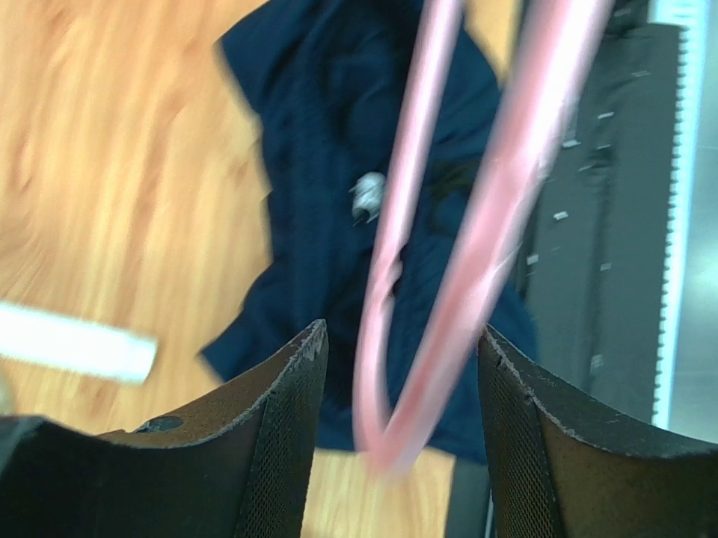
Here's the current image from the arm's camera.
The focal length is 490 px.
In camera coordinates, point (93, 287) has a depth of 38.0 centimetres.
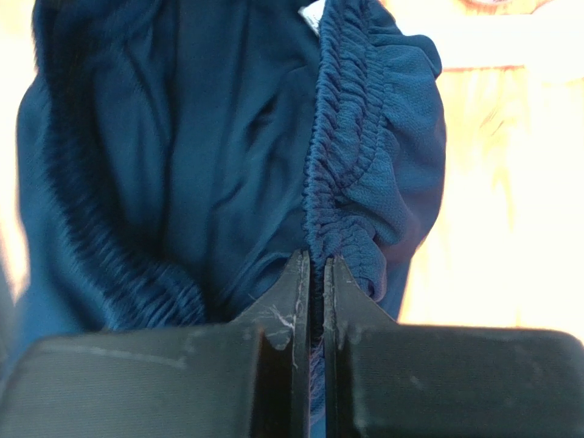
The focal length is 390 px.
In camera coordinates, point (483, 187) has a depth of 30.0 centimetres.
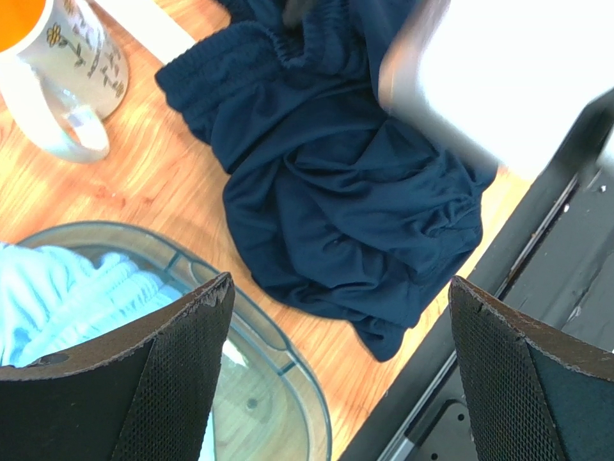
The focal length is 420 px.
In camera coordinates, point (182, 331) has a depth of 10.3 centimetres.
